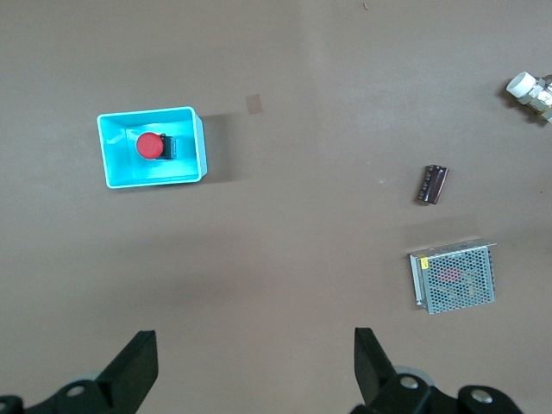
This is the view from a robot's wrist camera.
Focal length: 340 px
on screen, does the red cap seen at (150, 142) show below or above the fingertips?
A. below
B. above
B
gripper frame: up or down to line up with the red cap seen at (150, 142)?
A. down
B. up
B
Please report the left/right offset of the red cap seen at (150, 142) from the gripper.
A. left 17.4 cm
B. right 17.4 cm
A
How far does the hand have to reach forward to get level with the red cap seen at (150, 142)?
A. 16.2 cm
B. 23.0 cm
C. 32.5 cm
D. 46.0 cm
C
